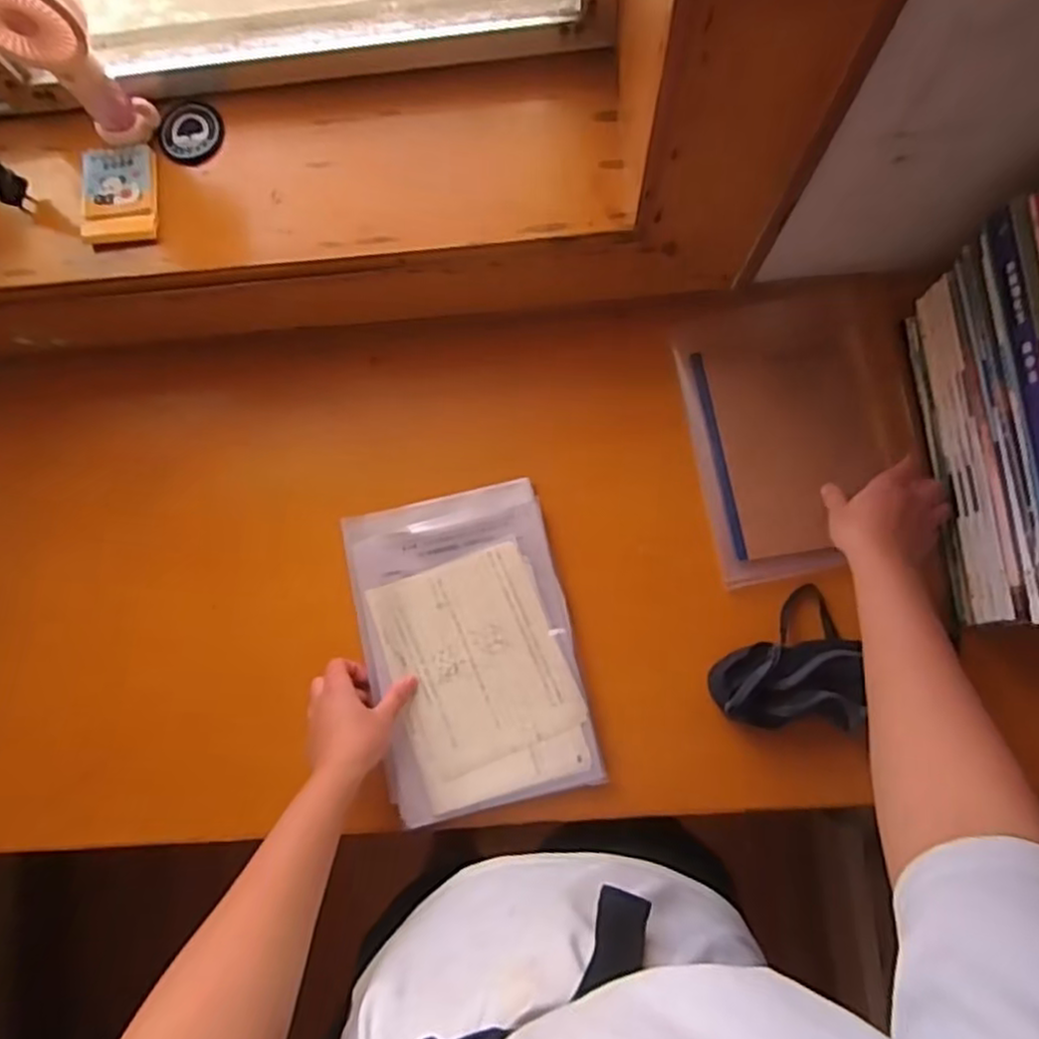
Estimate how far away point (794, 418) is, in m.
0.65
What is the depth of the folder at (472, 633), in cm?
64.2
